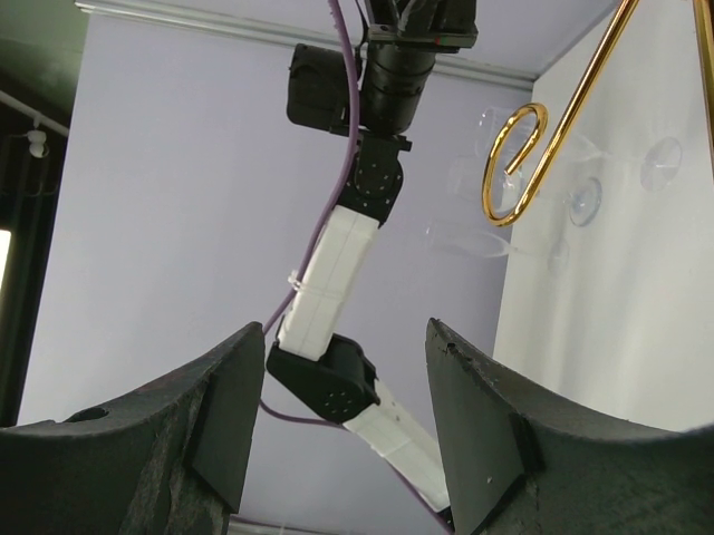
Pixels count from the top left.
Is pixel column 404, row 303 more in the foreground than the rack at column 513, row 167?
No
